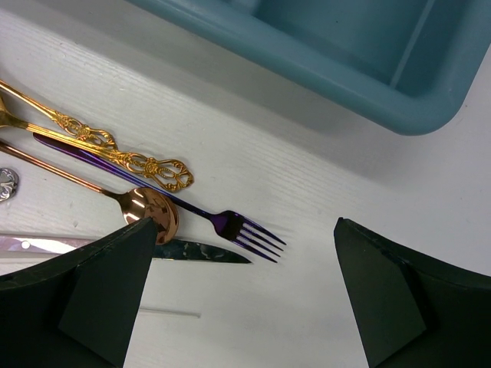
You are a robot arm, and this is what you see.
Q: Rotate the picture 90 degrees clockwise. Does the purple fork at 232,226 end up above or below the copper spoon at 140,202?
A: Below.
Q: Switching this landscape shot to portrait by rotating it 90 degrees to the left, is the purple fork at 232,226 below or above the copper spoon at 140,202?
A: Above.
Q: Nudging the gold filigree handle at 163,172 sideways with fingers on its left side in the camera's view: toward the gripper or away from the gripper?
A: Toward the gripper.
